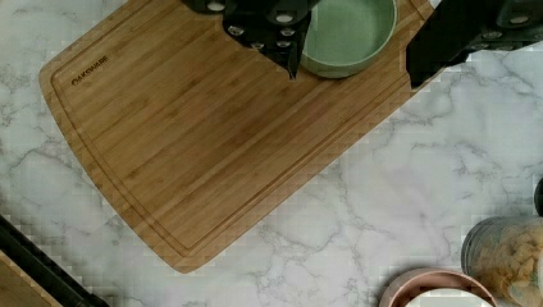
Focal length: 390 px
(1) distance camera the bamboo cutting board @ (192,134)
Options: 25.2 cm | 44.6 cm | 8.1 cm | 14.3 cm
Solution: 44.6 cm
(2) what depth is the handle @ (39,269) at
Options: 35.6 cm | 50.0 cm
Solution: 35.6 cm
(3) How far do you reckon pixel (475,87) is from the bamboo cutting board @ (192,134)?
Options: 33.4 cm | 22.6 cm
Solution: 33.4 cm
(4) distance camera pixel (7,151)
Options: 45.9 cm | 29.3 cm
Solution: 45.9 cm
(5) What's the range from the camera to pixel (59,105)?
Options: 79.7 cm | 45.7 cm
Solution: 45.7 cm
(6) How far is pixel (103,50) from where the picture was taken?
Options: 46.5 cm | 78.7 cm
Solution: 46.5 cm
